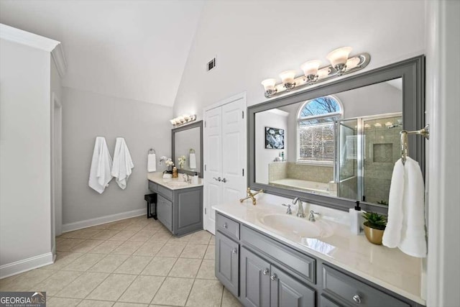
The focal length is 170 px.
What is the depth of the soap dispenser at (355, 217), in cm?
123.2
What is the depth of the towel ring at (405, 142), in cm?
77.4
